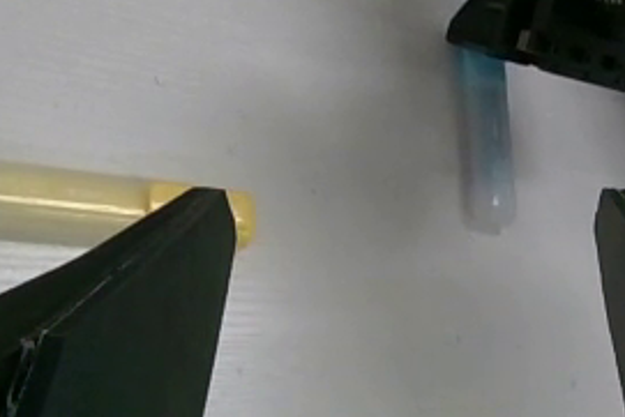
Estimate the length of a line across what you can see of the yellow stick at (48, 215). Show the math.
Physical span ≈ 2.7 cm
Endpoints: (46, 242), (54, 166)
Span in the image = sqrt((54 - 46)^2 + (242 - 166)^2) = 76 px
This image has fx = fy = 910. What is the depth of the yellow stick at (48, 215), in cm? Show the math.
Distance from the camera = focal length * physical span / span in the image = 910 * 2.7 / 76 = 32.3 cm
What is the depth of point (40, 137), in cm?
32.8
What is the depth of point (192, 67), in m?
0.381
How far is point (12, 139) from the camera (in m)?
0.321
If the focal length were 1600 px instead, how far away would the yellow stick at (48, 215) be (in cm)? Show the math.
Distance from the camera = focal length * physical span / span in the image = 1600 * 2.7 / 76 = 56.8 cm
